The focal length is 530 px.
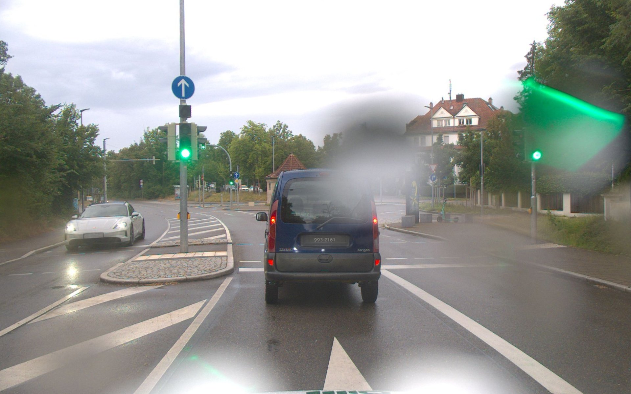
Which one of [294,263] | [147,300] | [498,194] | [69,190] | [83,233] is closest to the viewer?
[294,263]

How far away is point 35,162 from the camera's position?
72.6 feet

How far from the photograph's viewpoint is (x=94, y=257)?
46.9 feet

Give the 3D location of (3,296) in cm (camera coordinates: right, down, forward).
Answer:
(-526, 162, 879)

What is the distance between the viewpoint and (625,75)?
17.5 meters

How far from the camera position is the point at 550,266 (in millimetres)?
10616

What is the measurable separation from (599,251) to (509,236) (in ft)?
14.7

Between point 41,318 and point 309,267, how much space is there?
353 cm

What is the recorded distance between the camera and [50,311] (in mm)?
7444

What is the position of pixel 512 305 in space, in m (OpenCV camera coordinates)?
(2.67, 1.48, 7.37)

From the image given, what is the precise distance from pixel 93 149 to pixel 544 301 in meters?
36.9

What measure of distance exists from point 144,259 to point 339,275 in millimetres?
7366

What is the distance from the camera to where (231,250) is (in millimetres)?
14065

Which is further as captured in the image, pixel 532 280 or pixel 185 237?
pixel 185 237

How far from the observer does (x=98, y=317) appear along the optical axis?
22.8 ft

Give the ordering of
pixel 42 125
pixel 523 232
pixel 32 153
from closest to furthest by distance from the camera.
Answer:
1. pixel 523 232
2. pixel 32 153
3. pixel 42 125

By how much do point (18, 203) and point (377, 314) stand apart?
66.8ft

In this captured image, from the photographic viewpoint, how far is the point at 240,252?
13.9 meters

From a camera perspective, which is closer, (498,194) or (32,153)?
(32,153)

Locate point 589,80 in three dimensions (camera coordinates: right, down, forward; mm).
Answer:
(7583, -3057, 15001)

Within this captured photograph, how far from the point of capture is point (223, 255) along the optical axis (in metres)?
12.8

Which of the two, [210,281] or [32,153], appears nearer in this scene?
[210,281]

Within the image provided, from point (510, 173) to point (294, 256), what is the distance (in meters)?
37.9
